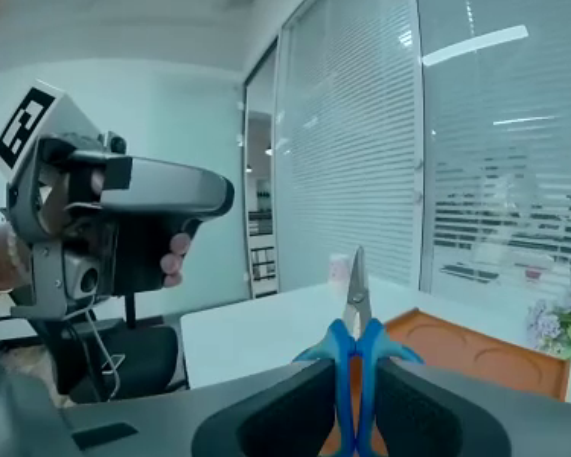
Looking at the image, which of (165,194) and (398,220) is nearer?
(165,194)

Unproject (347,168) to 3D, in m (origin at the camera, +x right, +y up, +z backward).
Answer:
(0.227, 0.233, -0.843)

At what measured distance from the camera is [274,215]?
1.517 metres

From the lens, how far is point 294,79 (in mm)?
1230

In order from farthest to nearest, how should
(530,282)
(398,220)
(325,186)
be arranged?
(325,186), (398,220), (530,282)

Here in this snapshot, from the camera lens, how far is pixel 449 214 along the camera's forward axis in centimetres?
48.3

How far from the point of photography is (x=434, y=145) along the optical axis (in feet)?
1.673

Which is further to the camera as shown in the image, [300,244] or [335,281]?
[300,244]

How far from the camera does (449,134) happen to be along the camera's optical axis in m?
0.466

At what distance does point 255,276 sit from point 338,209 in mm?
1658

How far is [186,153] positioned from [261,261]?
1221mm

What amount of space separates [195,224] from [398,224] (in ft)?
1.988

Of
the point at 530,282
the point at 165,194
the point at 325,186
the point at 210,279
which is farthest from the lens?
the point at 210,279

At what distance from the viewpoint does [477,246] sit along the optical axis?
1.365 ft

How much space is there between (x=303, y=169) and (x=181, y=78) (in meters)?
1.709

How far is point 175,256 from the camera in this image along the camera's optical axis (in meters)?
0.171

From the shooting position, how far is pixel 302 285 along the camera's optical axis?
1241 mm

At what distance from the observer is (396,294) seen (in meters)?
0.563

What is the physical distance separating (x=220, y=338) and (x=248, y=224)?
1837 millimetres

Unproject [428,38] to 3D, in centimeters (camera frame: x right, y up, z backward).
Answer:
(36.5, 57.8, -48.2)

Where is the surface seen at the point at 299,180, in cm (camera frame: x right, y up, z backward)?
(6.4, 24.6, -119.3)

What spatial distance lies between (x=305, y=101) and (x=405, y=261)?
37.32 inches

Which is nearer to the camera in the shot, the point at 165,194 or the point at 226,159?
the point at 165,194
